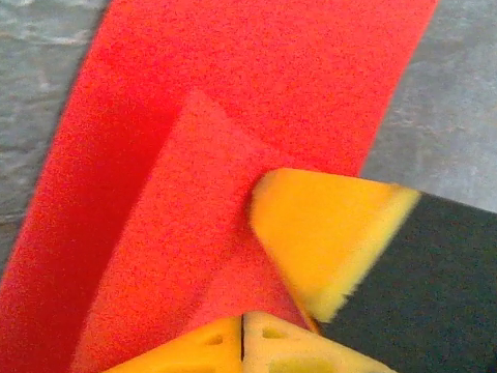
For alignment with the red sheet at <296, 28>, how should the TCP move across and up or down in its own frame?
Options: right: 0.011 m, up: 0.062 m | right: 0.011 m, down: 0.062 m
right: 0.011 m, up: 0.062 m
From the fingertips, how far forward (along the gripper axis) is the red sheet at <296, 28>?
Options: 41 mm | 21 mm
41 mm
